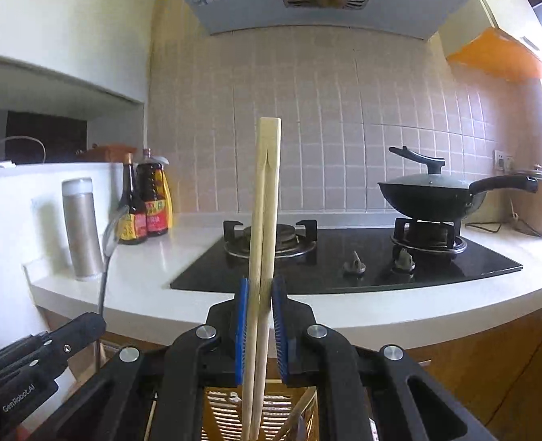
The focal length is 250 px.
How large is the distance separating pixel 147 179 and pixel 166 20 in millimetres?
744

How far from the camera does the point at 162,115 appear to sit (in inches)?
32.56

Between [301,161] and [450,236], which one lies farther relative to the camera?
[301,161]

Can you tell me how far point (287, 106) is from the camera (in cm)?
78.8

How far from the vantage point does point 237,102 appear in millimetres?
799

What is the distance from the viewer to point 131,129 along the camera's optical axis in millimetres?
816

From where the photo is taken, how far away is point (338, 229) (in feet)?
2.457

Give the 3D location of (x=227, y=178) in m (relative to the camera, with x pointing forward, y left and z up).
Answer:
(0.852, 0.153, 0.145)

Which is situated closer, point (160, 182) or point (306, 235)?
point (306, 235)

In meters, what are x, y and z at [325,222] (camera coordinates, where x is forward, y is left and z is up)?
(0.824, -0.183, -0.008)

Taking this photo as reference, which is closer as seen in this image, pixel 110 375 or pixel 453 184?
pixel 110 375

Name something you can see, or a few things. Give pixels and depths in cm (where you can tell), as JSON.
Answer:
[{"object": "black gas hob", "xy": [342, 261]}, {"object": "lidded black wok", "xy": [430, 196], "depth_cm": 44.6}]

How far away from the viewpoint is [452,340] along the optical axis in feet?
0.894

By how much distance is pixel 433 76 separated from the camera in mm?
702

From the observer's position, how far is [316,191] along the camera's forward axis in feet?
2.734

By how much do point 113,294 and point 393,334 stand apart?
425mm

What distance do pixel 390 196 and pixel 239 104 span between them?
1.906ft

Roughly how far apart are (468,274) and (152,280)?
0.588 metres
